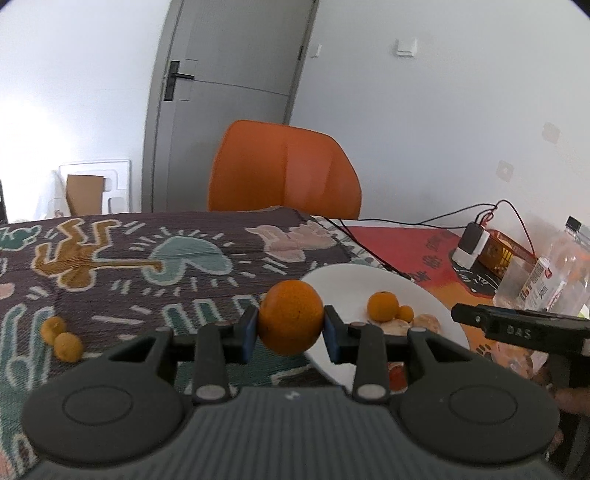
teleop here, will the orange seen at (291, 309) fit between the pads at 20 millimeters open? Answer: Nope.
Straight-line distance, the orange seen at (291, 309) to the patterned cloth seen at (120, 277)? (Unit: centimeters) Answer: 24.9 centimeters.
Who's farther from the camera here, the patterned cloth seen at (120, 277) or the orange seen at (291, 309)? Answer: The patterned cloth.
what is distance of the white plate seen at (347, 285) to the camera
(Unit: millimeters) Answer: 325 millimeters.
